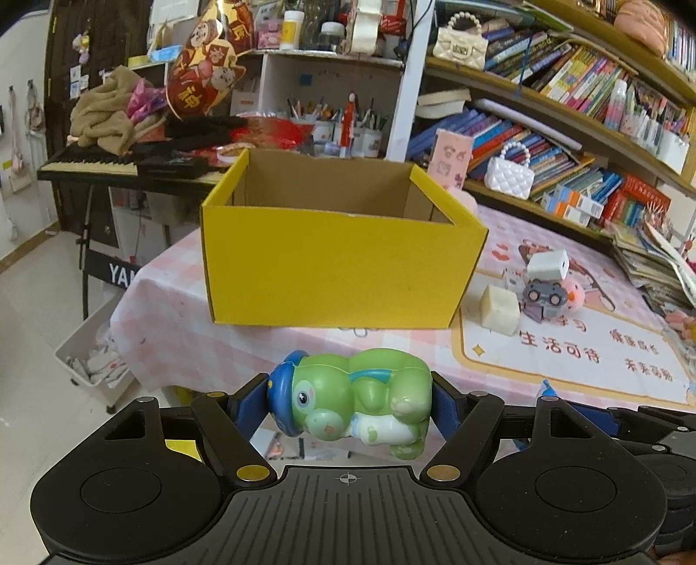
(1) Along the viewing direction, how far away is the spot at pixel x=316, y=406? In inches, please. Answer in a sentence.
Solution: I'd estimate 4.6 in.
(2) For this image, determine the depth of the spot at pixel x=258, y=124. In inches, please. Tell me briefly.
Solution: Looks like 29.7 in.
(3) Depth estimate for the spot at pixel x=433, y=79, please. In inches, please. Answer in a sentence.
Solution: Its depth is about 27.5 in.
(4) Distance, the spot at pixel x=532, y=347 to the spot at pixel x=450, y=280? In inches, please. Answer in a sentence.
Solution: I'd say 5.6 in.
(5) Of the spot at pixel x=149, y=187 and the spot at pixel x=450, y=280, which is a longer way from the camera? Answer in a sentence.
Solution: The spot at pixel x=149, y=187 is more distant.
